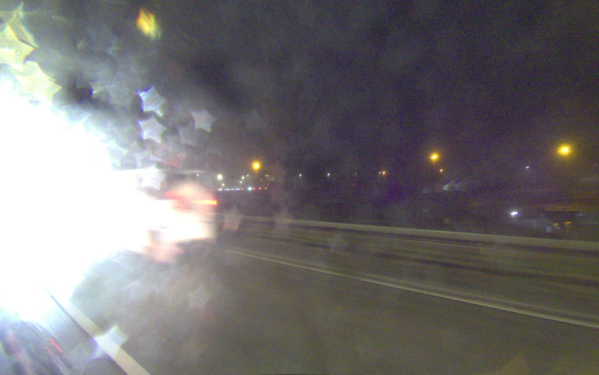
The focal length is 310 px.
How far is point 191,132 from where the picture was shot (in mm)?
2757

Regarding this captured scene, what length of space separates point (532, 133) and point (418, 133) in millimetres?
3673

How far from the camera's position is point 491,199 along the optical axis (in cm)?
1172

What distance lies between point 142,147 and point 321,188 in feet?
26.4

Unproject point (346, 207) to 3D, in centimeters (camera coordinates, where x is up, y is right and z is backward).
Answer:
(-75, 185, -1120)

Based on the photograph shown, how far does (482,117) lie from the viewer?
11.9m

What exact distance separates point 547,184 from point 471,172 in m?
2.32

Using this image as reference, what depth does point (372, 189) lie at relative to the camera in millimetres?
13059

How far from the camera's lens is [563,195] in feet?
28.9

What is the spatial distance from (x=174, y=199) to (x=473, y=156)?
453 inches

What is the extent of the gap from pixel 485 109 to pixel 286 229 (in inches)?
409

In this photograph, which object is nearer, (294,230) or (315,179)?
(294,230)

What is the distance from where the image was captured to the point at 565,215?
23.5 ft

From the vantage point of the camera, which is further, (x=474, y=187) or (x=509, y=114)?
(x=474, y=187)

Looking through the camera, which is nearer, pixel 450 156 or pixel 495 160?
pixel 450 156

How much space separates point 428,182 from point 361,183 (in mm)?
2389

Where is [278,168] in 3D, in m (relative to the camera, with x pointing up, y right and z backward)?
(0.93, -0.89, -16.80)

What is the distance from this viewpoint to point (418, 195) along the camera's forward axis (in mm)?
12361

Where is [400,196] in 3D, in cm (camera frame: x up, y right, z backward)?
(-36, 399, -1177)

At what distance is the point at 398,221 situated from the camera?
9.60 m

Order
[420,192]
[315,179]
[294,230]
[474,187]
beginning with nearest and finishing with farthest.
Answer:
[294,230] → [420,192] → [474,187] → [315,179]

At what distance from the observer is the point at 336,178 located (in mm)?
12960

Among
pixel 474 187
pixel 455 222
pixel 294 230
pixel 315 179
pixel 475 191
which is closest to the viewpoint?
pixel 294 230
